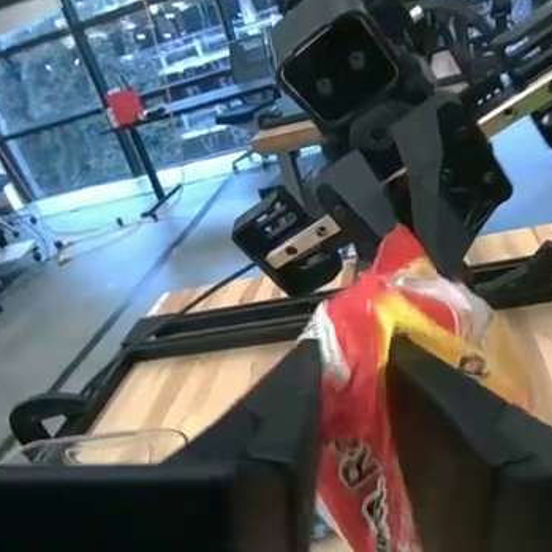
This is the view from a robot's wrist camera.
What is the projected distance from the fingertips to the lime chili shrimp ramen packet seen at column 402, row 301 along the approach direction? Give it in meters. The lime chili shrimp ramen packet seen at column 402, row 301: 0.007 meters.
